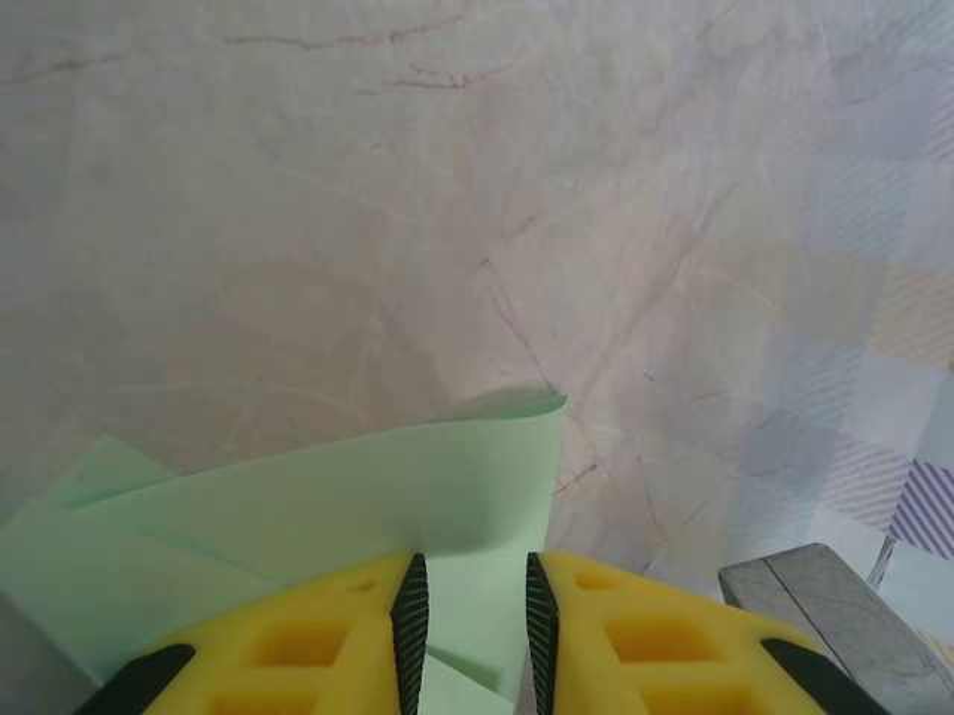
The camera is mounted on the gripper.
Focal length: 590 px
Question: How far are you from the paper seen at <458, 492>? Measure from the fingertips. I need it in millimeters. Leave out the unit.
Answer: 14

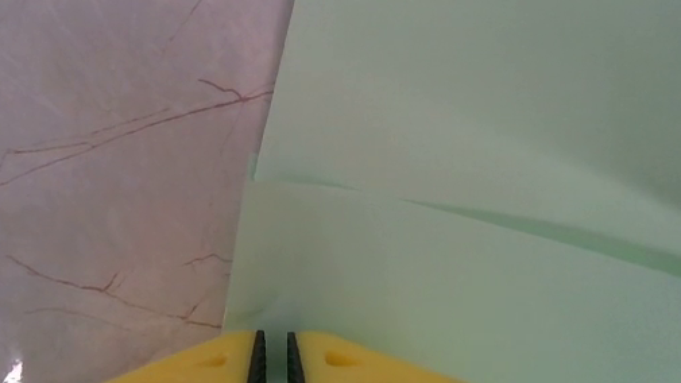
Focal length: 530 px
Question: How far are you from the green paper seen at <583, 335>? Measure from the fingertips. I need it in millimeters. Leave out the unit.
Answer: 69

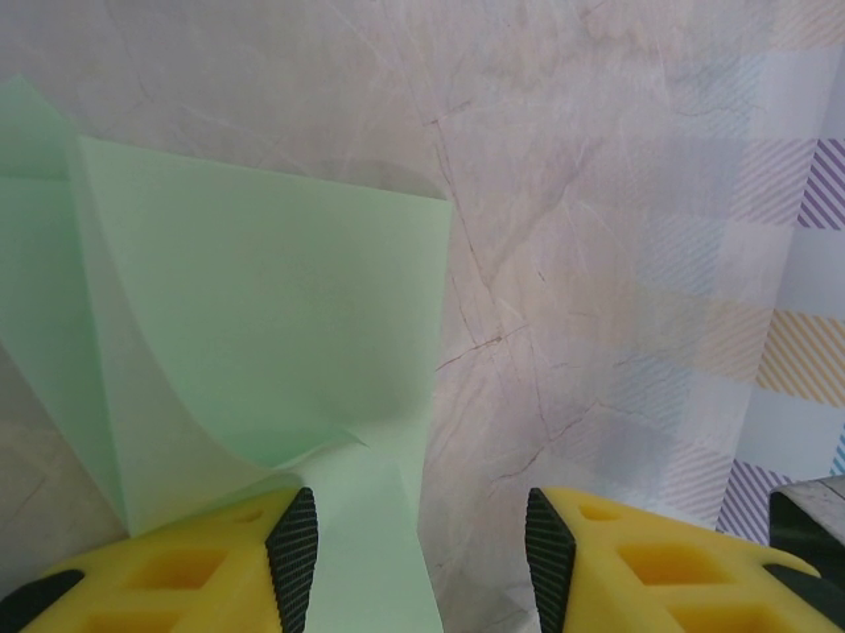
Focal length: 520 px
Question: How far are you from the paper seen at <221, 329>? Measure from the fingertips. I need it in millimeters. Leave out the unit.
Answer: 48

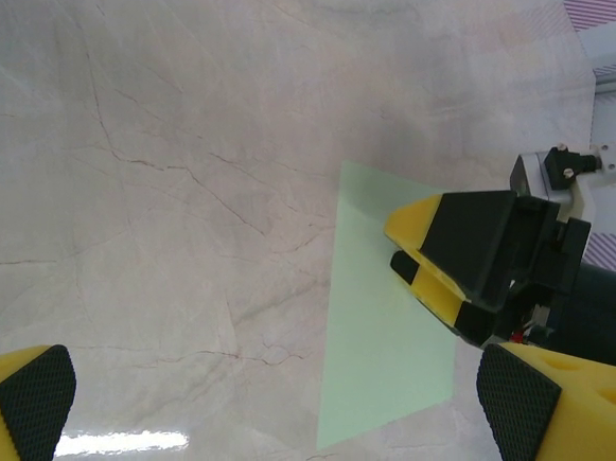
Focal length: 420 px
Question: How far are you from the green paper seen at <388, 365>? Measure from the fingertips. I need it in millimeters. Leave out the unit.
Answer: 258

